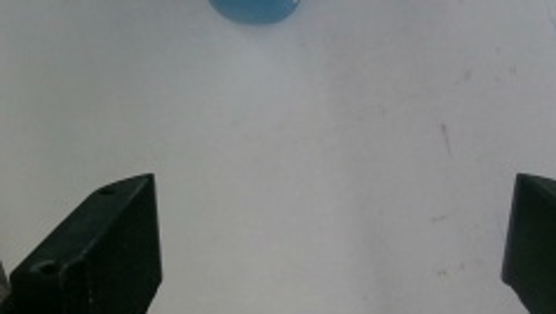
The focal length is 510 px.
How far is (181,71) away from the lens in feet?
0.83

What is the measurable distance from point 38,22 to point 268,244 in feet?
0.52

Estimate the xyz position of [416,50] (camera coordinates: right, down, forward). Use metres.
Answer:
(0.066, -0.051, 0.246)

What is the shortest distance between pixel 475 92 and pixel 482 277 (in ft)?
0.30

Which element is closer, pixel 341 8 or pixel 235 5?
pixel 235 5

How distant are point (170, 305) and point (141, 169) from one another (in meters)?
0.07

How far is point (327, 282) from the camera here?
0.25 m

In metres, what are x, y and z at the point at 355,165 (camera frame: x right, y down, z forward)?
(0.038, 0.004, 0.249)

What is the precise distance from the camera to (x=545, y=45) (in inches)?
9.50

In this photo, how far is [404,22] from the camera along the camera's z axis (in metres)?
0.24

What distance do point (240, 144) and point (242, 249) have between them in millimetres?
53

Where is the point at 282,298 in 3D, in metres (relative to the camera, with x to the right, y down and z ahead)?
(0.003, 0.071, 0.254)

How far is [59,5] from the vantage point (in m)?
0.26

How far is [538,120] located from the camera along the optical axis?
24.3 cm

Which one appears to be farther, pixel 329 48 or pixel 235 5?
pixel 329 48

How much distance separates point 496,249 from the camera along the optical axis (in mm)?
246

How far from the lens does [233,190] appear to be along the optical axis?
0.25m

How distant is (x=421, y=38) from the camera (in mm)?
245

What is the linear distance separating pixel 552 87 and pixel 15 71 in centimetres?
26.4

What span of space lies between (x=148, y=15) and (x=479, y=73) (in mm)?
163
